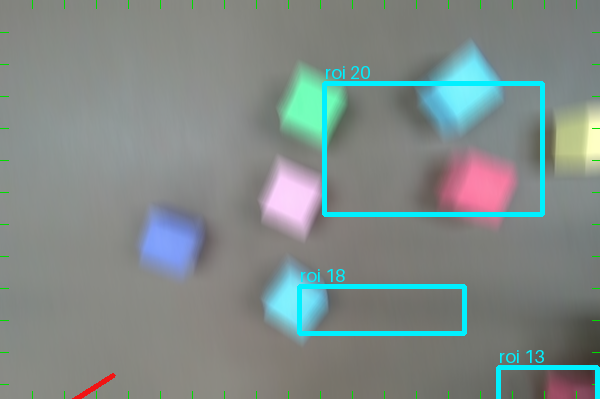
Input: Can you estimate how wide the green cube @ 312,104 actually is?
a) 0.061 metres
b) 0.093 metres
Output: a
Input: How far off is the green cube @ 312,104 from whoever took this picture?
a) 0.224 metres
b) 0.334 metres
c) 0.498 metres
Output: c
